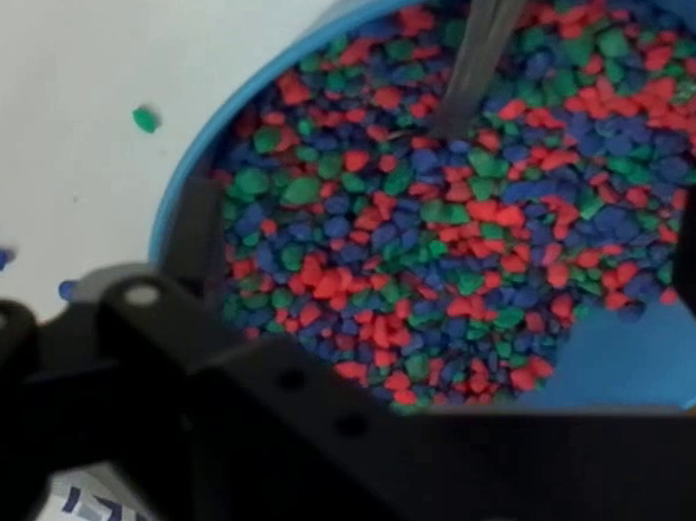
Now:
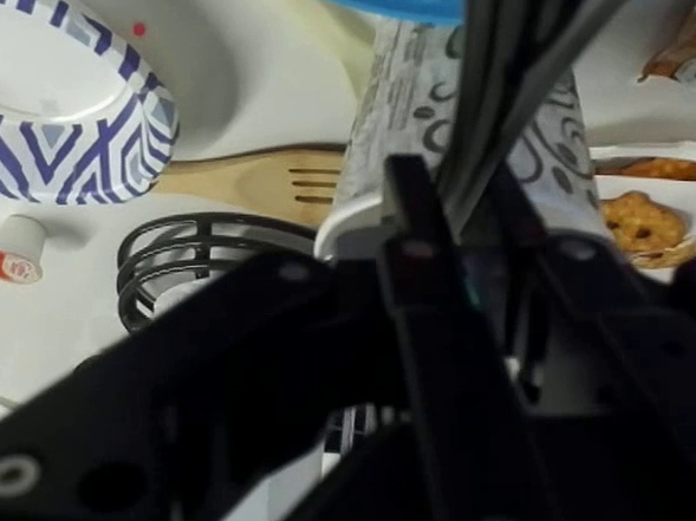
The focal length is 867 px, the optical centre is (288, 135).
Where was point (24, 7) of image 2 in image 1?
hidden
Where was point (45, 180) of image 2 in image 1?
out of view
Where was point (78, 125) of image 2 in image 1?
out of view
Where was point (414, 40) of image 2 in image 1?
hidden
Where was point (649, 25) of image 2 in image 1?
hidden
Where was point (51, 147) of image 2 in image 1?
out of view
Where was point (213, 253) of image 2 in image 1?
out of view
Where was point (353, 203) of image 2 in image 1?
out of view
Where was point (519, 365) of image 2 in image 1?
on the gripper
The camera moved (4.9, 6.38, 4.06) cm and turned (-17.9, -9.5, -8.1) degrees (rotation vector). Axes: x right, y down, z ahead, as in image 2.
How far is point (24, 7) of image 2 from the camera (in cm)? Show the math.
In image 1: hidden, so can't triangulate
Depth by eye ≈ 30.9 cm
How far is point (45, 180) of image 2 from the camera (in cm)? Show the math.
In image 1: out of view, so can't triangulate
Depth by eye ≈ 41.5 cm
